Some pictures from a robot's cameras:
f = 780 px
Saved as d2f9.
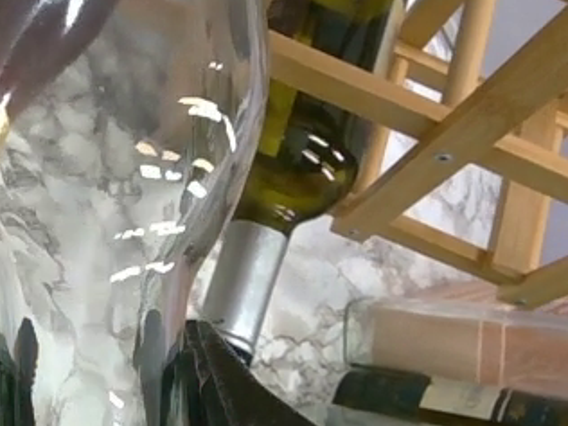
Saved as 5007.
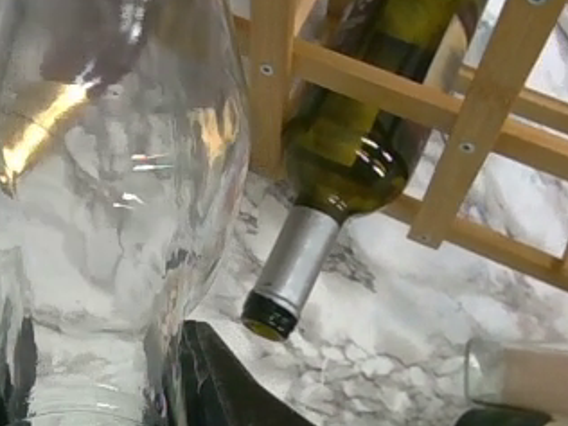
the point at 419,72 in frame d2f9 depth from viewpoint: 48.6cm
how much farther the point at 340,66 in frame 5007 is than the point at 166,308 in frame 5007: 27.1cm
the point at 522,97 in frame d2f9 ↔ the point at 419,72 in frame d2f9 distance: 19.7cm
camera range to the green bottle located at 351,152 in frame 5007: 42.6cm
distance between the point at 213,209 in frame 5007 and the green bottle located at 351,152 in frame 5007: 29.8cm
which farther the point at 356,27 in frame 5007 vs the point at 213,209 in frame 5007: the point at 356,27 in frame 5007
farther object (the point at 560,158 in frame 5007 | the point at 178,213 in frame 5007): the point at 560,158 in frame 5007
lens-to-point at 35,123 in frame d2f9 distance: 10.8cm
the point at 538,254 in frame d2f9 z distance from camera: 45.5cm
